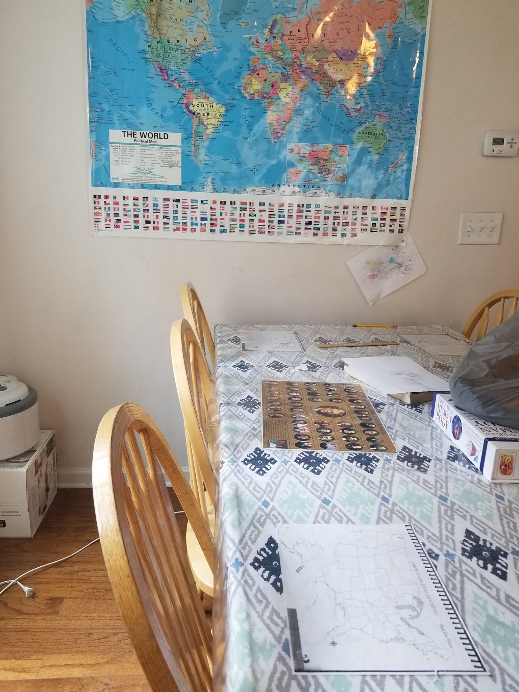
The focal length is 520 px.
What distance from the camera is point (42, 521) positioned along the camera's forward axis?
191cm

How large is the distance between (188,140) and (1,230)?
76cm

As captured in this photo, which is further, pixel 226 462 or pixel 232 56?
pixel 232 56

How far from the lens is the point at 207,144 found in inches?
73.9

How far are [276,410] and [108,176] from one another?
120 cm

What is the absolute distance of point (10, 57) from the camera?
5.81ft

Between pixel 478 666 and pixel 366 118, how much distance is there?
181 centimetres

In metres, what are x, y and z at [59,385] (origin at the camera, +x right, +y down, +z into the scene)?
(-0.80, 0.16, 2.07)

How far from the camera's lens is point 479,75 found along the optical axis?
191cm

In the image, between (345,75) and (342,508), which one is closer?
(342,508)

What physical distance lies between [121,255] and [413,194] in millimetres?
1136

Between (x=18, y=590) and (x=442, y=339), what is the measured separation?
5.25ft

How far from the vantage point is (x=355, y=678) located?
50 cm

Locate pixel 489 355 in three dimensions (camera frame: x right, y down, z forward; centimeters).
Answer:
(46, 2, 104)

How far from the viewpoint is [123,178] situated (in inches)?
74.0

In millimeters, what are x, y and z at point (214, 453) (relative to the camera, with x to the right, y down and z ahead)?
(-92, 221, 1060)

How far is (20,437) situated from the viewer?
1782 millimetres

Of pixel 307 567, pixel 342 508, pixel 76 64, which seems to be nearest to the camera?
pixel 307 567

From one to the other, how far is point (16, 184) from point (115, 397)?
0.87m

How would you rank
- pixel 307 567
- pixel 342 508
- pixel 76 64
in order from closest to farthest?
1. pixel 307 567
2. pixel 342 508
3. pixel 76 64

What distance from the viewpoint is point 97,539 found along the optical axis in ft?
5.94

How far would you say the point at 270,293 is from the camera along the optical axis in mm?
2047
